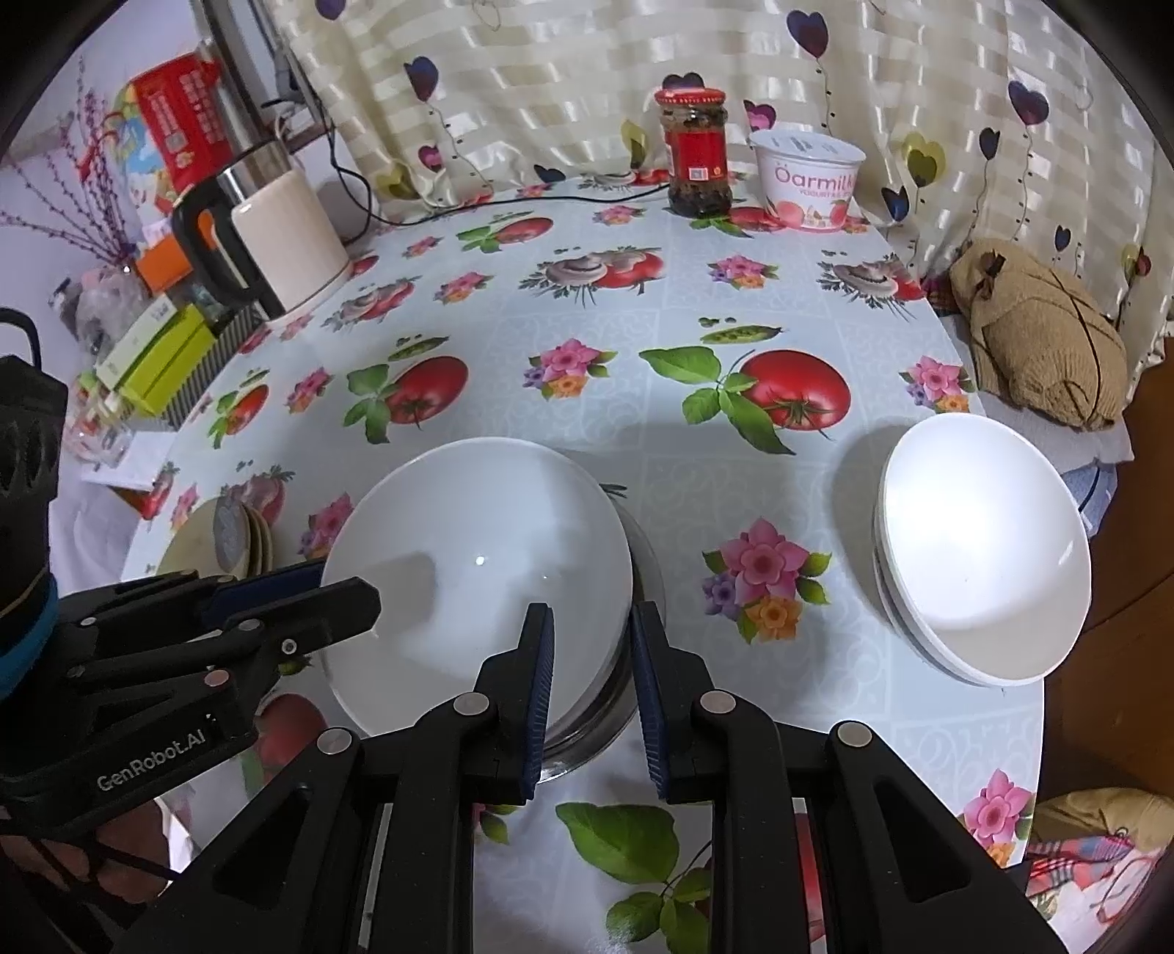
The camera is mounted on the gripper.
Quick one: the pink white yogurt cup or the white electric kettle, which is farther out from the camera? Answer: The white electric kettle is the farther one.
